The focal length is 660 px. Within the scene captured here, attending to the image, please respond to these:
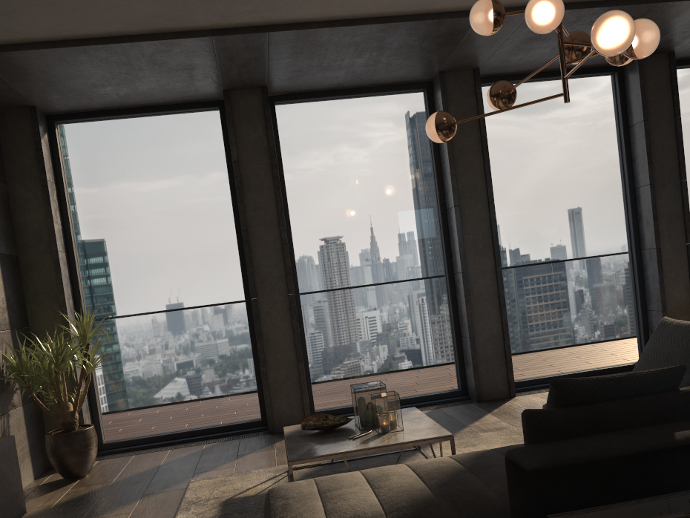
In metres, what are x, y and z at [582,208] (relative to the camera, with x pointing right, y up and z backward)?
(2.32, 0.49, -6.46)

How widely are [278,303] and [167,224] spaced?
1244 mm

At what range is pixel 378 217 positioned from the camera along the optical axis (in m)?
6.20

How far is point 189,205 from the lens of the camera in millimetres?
5997

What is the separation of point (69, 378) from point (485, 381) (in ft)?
12.0

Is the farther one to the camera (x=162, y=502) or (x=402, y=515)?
(x=162, y=502)

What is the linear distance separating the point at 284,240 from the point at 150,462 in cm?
216

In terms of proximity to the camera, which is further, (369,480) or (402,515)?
(369,480)

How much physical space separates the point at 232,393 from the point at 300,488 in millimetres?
3301

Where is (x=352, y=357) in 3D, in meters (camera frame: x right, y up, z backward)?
(0.07, -0.92, -6.09)

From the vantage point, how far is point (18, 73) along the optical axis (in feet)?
15.9

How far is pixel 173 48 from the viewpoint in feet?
15.6

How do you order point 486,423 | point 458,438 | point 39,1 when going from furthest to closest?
1. point 486,423
2. point 458,438
3. point 39,1

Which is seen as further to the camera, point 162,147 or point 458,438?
point 162,147

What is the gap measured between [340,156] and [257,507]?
139 inches

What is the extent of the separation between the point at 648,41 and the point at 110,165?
174 inches

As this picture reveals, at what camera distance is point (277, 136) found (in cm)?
609

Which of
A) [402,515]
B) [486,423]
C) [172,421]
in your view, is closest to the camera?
[402,515]

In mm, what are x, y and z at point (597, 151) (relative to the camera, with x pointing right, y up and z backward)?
(2467, 1046, -6509)

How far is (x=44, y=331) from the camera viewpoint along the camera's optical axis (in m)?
5.52

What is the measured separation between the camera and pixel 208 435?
578 cm

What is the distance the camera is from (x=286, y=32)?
4.73 meters

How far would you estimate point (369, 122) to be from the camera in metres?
6.24
